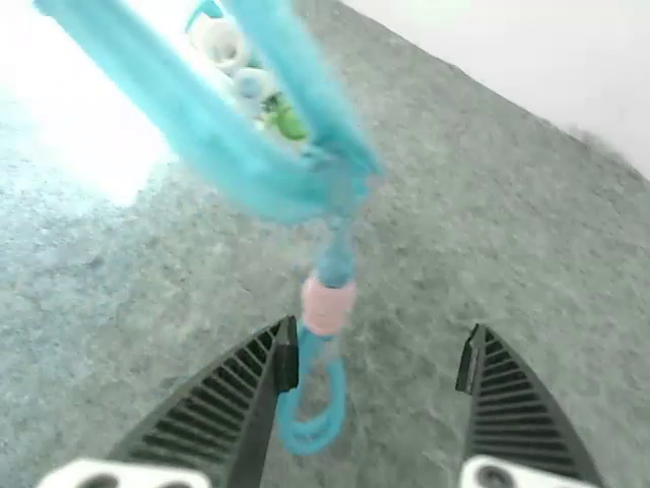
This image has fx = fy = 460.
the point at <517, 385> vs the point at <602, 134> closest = point at <517, 385>
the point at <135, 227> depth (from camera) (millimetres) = 312
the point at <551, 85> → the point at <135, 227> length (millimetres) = 380
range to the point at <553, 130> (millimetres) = 397
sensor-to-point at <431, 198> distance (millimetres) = 343
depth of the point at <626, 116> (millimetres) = 400
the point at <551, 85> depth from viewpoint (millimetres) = 426
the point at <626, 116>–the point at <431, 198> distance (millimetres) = 206
